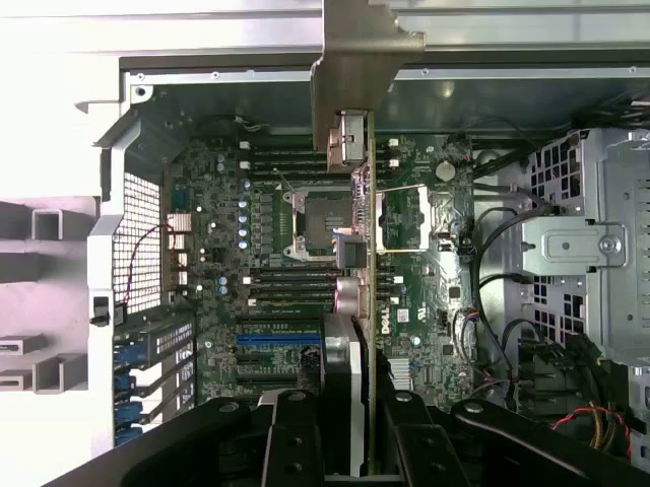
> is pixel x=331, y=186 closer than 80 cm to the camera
yes
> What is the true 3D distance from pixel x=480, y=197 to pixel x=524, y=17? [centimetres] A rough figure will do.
21
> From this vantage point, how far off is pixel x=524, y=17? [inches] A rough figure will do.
17
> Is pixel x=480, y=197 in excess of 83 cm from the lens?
no
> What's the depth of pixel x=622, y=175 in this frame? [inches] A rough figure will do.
13
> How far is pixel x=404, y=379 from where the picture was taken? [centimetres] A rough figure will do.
40
